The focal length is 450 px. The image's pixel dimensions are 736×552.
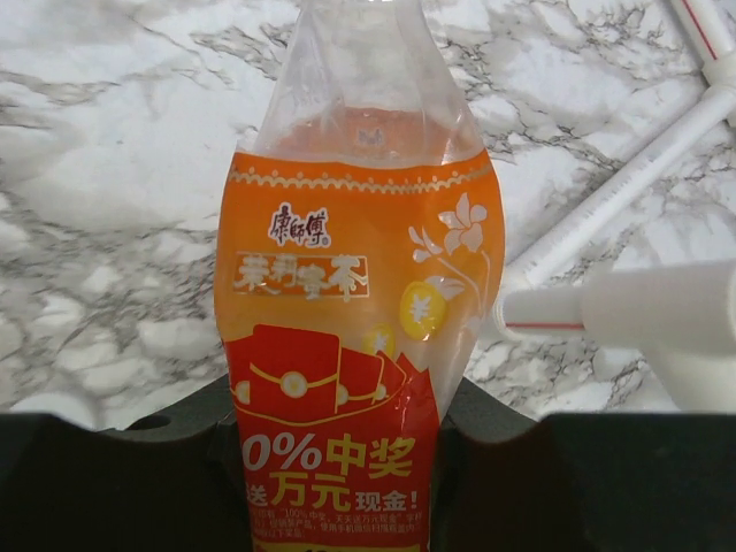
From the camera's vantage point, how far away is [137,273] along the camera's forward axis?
237 mm

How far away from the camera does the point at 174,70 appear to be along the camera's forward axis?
0.253 m

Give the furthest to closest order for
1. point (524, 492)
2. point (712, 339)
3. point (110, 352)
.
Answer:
point (110, 352) > point (712, 339) > point (524, 492)

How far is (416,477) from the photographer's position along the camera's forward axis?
0.076m

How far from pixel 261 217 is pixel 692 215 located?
0.464 m

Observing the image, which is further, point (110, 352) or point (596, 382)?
point (596, 382)

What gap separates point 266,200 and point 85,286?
0.202m

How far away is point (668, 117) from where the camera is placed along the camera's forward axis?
411mm

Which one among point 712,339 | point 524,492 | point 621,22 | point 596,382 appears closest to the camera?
point 524,492

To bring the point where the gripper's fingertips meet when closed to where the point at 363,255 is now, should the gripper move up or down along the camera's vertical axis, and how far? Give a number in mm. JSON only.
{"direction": "up", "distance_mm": 23}

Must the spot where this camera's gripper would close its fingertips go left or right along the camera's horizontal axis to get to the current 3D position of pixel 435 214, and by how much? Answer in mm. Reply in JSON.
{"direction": "right", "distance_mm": 18}

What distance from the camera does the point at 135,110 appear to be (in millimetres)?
244

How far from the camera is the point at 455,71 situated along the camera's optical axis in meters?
0.326

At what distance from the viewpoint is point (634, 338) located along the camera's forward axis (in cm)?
17.6

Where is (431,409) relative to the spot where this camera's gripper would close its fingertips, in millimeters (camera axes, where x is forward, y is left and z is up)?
(-70, -17, -4)

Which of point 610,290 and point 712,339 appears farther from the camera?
point 610,290

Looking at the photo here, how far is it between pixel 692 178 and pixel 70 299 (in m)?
0.500

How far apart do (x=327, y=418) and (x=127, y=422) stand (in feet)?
0.657

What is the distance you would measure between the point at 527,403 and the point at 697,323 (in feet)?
0.601

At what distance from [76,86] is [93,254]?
0.089m

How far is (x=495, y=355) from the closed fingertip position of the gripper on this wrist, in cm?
19.3

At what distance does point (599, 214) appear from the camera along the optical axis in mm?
327

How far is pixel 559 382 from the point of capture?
334 mm

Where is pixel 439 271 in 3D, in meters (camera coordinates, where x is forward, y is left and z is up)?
(0.079, -0.012, 0.002)

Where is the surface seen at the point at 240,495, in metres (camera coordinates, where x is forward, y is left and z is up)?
(0.076, 0.022, -0.036)

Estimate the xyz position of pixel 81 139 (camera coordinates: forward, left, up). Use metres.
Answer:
(0.233, 0.152, 0.074)

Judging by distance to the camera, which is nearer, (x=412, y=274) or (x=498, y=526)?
(x=498, y=526)
